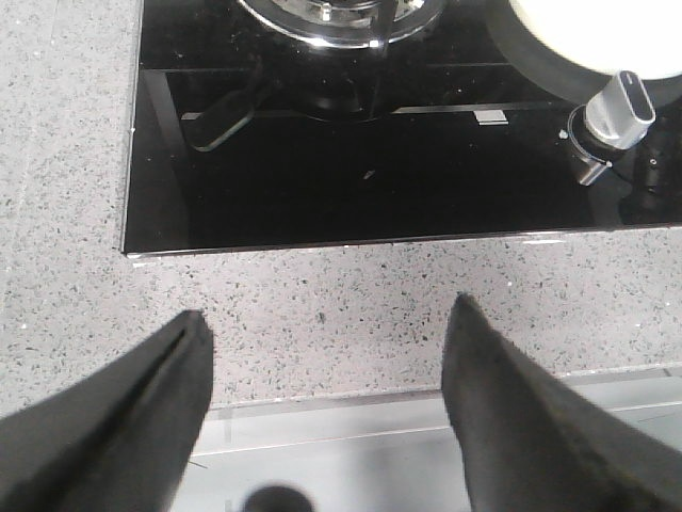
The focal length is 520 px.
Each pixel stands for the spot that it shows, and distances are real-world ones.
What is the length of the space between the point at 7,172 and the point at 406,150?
0.25m

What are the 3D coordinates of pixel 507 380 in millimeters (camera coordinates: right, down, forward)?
(29, 26, 91)

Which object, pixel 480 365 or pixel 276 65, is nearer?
pixel 480 365

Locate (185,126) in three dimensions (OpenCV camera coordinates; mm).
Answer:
(-101, -69, 340)

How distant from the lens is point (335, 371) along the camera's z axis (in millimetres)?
281

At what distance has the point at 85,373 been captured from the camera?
269 mm

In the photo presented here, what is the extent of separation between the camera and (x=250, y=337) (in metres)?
0.28

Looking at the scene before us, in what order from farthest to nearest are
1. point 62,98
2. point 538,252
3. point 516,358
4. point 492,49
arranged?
point 492,49
point 62,98
point 538,252
point 516,358

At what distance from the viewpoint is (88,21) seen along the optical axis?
37.7 cm

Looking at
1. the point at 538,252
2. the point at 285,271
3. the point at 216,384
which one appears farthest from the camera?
the point at 538,252

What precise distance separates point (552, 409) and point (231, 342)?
227 millimetres

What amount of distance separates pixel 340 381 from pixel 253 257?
0.09 m

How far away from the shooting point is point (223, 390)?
0.27 m

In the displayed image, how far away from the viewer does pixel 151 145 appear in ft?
1.09

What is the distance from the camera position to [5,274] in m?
0.29

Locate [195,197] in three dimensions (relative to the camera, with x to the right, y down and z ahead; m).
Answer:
(-0.089, -0.021, 0.317)

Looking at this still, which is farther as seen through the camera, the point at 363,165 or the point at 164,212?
the point at 363,165

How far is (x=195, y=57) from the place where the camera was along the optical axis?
0.37 meters

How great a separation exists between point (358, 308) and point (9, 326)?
186 millimetres

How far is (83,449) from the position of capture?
0.07 metres

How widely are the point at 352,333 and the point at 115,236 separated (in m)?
0.15

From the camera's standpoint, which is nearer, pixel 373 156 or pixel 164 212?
pixel 164 212
